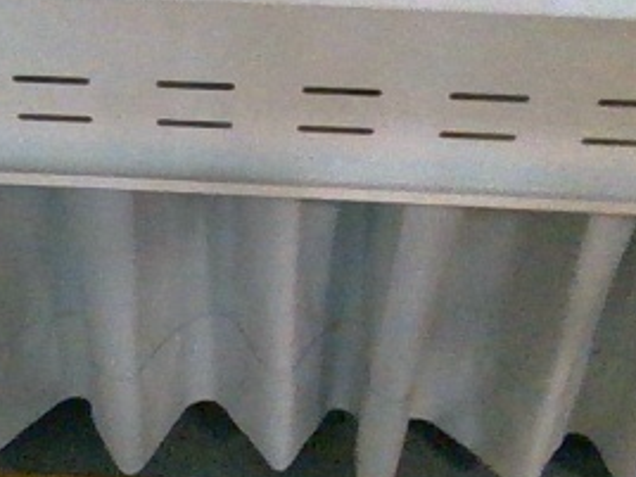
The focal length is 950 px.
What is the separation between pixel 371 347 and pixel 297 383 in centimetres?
6.4

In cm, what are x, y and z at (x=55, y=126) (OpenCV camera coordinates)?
(-16.0, -6.8, 56.2)

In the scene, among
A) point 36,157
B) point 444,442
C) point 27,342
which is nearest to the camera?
point 36,157

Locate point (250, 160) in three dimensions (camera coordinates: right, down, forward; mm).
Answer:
(-43, -49, 589)

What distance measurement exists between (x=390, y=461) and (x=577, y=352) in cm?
17.9

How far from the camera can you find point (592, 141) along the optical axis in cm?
60.8

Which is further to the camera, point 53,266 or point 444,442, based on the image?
point 444,442

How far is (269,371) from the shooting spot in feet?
2.444

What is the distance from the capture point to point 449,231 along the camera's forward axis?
69.2 cm

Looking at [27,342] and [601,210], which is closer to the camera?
[601,210]

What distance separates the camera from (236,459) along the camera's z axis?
2.787 ft

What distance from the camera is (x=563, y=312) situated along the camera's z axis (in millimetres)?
719

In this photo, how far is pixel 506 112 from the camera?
0.581m

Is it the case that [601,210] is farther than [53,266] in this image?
No

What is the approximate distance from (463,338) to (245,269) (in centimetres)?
19.9

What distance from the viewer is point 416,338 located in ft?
2.425

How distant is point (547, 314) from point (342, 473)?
246 millimetres

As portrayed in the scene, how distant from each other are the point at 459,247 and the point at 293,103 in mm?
229

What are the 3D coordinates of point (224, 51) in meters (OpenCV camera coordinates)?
(-0.053, -0.106, 0.532)

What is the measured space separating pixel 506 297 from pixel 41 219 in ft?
1.185

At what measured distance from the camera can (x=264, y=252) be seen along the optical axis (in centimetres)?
67.9

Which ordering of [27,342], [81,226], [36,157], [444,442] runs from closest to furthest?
[36,157], [81,226], [27,342], [444,442]

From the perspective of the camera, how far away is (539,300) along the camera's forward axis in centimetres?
73.8
